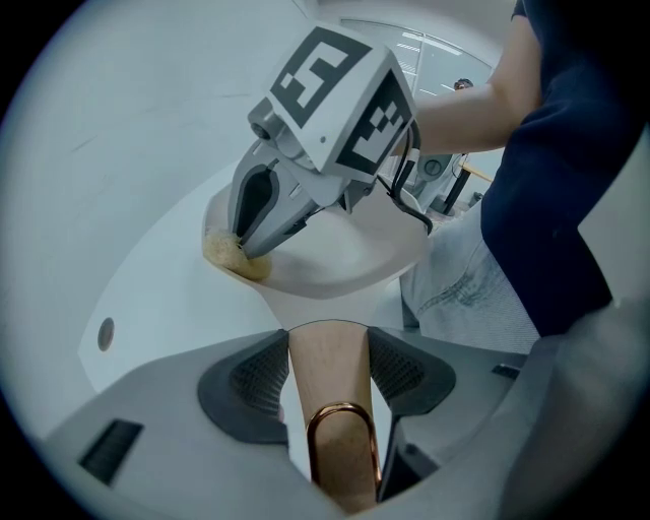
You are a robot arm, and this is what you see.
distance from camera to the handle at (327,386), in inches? 2.6
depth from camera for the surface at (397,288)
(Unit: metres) 0.232
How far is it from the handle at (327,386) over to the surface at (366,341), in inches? 1.4
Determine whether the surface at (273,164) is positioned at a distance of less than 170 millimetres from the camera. Yep.
